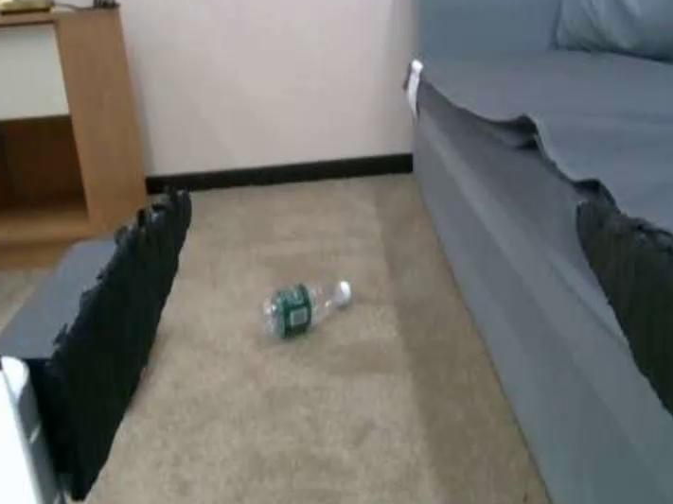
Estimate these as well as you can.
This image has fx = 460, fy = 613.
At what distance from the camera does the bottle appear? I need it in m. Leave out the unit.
0.828
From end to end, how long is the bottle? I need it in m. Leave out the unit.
0.176
